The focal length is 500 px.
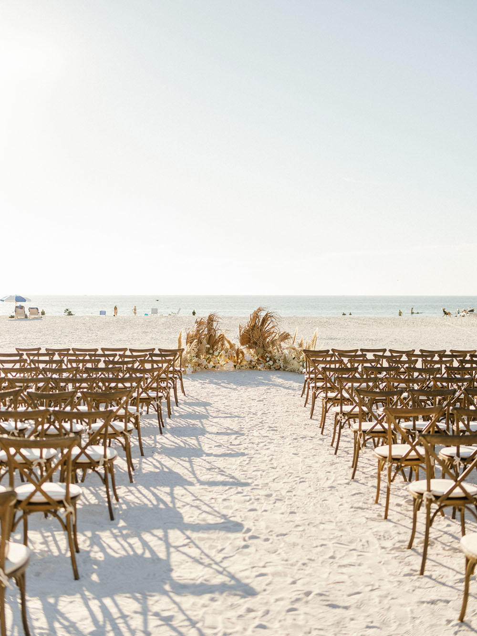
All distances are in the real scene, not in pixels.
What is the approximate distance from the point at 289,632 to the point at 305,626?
0.38ft

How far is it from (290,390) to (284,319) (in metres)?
36.4

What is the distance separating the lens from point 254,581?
337cm

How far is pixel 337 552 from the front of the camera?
3799 mm

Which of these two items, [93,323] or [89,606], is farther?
[93,323]

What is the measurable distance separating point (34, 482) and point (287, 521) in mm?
2172

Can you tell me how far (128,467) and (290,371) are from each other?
30.2 ft

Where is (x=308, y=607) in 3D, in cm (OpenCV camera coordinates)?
(43, 178, 309)

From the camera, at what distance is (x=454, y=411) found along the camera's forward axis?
14.2ft

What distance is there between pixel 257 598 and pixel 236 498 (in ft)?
5.56

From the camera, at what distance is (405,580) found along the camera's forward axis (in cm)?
342

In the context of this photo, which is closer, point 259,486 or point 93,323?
point 259,486

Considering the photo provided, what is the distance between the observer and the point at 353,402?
20.8 ft

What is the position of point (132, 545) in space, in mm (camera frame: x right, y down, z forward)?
(-825, 1776, 3922)

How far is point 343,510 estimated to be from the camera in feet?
15.2

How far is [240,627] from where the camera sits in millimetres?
2871

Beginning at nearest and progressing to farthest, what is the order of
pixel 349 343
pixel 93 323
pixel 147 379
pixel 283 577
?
pixel 283 577 → pixel 147 379 → pixel 349 343 → pixel 93 323

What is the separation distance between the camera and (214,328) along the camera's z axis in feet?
47.5

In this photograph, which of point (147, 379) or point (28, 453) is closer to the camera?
point (28, 453)

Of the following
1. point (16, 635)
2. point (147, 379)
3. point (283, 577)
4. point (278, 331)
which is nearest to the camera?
point (16, 635)

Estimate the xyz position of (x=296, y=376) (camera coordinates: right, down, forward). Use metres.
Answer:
(1.57, 1.57, 13.52)

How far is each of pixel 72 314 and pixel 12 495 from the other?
53.9 m

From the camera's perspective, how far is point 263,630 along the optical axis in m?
2.85
